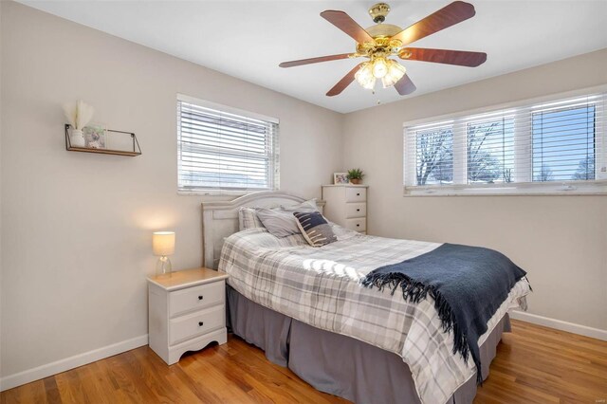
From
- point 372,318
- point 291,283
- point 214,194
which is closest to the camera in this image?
point 372,318

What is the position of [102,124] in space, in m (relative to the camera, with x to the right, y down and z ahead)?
(-1.57, -0.61, 2.36)

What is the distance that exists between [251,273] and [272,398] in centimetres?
90

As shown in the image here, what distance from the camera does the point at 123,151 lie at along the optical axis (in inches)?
93.5

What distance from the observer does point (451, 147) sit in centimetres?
363

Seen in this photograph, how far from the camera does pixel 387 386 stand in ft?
5.44

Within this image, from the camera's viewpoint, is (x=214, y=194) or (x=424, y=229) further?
(x=424, y=229)

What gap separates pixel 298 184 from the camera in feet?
13.0

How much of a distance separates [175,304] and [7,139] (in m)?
1.57

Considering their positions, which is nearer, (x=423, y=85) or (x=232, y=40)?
(x=232, y=40)

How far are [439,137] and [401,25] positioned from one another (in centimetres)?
185

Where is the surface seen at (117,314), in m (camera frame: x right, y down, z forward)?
(-1.51, 0.91, 2.43)

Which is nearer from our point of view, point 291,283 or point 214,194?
point 291,283

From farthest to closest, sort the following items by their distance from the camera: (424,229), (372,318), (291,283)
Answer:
(424,229) > (291,283) > (372,318)

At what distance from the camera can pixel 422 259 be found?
7.14ft

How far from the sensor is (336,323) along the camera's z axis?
181 cm

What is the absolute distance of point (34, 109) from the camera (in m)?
2.07

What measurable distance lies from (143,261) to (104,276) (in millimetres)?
297

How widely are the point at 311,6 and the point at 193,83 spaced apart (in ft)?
4.71

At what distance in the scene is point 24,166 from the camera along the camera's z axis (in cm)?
203

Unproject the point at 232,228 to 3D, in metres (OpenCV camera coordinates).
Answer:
(-0.73, 0.27, 3.12)

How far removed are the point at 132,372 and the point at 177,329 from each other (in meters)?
0.39

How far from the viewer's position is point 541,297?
299cm
